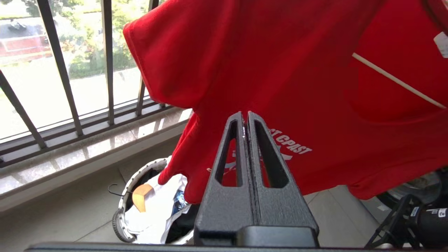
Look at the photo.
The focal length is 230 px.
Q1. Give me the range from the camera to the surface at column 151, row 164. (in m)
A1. 0.972

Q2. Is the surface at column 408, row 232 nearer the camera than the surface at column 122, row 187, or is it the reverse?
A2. surface at column 408, row 232

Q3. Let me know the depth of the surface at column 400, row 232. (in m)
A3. 0.575

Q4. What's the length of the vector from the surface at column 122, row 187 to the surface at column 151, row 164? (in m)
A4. 0.305

